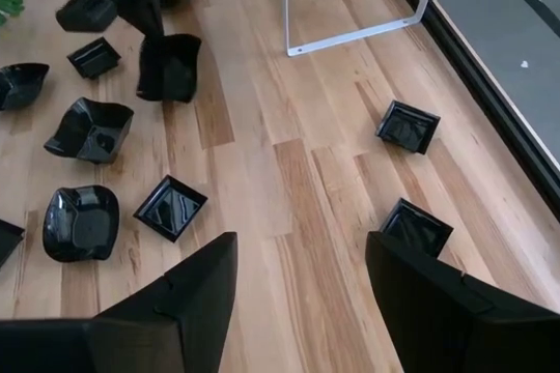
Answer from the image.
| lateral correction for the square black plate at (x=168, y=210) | left |
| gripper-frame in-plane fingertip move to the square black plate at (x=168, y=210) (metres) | left 0.132; down 0.105 |
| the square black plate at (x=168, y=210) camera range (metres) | 0.382 |
